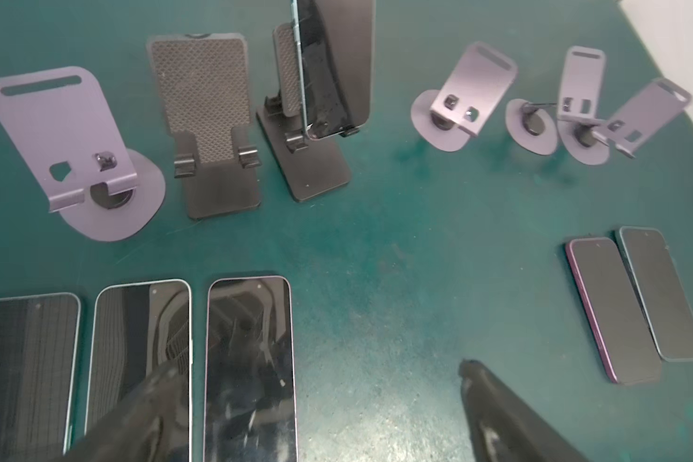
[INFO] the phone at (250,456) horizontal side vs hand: Left
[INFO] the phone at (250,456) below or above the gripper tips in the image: Below
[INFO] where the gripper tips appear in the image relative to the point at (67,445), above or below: Above
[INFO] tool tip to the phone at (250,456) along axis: 8 centimeters
